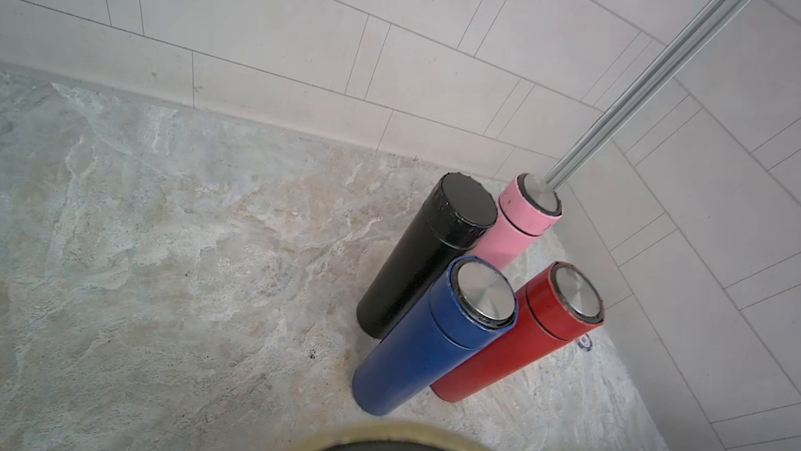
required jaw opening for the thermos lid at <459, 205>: 57 mm.
